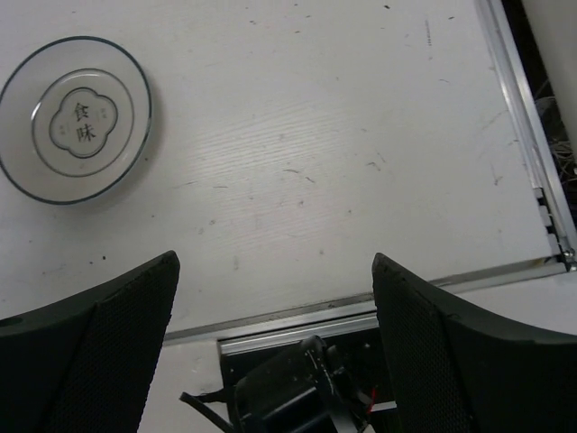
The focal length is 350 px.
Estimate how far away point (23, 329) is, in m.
0.068
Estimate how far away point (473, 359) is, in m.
0.068
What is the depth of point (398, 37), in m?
0.378
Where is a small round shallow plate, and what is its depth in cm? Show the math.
Pixel: (77, 105)
Endpoints: (75, 37), (75, 202)
Size in the image = 202 − 37 = 165 px
Real size ≈ 19.5 cm
Depth = focal length × real size / size in the image = 350 × 19.5 / 165 = 41.4 cm
